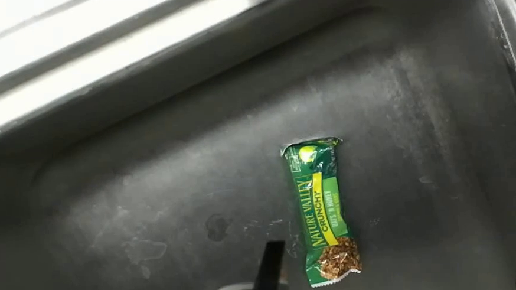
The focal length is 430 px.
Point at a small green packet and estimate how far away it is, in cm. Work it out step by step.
Pixel: (332, 261)
Endpoints: (310, 140), (338, 280)
Span in the image = sqrt((338 - 310)^2 + (280 - 140)^2) = 143 px
True span: about 12.8 cm
Distance from the camera = focal length * true span / span in the image = 430 * 12.8 / 143 = 38.5 cm
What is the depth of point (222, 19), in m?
0.24
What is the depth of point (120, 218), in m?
0.37
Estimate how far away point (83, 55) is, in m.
0.23
